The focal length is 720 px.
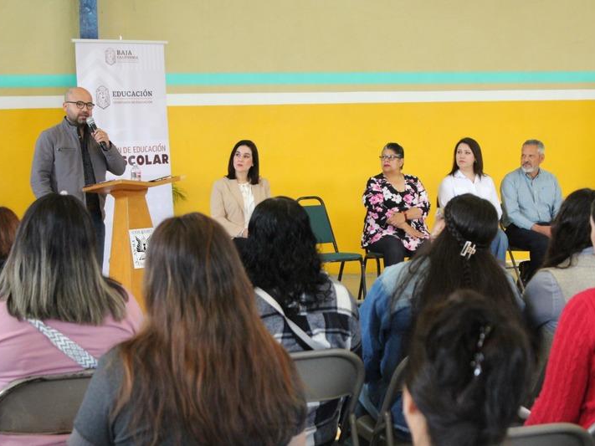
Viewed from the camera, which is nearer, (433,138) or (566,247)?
(566,247)

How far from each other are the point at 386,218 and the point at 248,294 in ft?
14.0

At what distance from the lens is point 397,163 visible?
18.5 feet

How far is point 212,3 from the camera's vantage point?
6.40 meters

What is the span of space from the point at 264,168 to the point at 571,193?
4.35 meters

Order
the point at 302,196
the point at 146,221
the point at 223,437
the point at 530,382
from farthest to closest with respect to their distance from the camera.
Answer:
the point at 302,196
the point at 146,221
the point at 223,437
the point at 530,382

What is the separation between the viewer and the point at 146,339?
1279 millimetres

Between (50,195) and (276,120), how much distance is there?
15.8 feet

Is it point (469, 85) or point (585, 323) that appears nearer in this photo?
point (585, 323)

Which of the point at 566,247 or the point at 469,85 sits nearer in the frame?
the point at 566,247

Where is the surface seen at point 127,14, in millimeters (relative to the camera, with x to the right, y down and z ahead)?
(-1475, -1809, 6241)

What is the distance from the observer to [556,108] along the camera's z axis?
707 centimetres

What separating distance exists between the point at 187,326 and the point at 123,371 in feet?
0.43

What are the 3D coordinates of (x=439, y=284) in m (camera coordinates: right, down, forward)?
(0.41, 0.18, 2.07)

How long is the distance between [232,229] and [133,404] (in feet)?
13.4

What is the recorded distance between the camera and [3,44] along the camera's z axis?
6.02m

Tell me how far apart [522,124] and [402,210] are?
2.18 meters

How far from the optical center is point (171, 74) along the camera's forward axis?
6386mm

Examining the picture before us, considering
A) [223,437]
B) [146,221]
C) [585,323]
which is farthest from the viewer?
[146,221]

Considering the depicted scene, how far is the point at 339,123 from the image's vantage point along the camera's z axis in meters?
6.73

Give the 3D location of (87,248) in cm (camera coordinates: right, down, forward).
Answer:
(-54, 6, 185)

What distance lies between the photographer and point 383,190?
5.60 metres

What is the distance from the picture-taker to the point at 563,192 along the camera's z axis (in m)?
7.10
